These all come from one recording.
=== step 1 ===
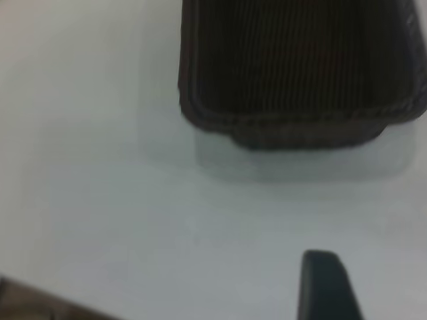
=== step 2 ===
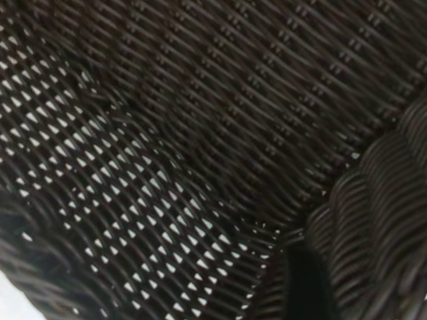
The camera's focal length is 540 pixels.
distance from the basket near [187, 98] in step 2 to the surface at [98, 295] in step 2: 108 mm
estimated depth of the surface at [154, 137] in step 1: 524 mm
